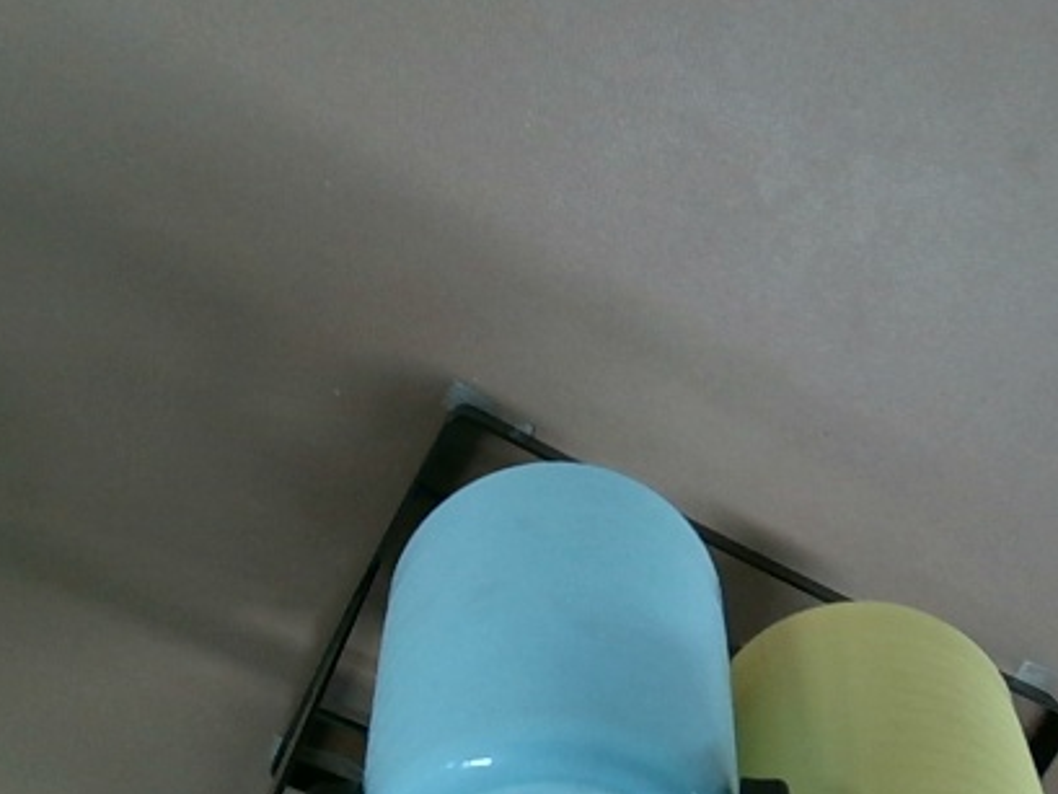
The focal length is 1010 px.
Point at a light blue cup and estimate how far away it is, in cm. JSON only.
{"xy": [549, 772], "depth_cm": 13.4}
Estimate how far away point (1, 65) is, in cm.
26.3
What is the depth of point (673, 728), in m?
0.144
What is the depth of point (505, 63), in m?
0.275
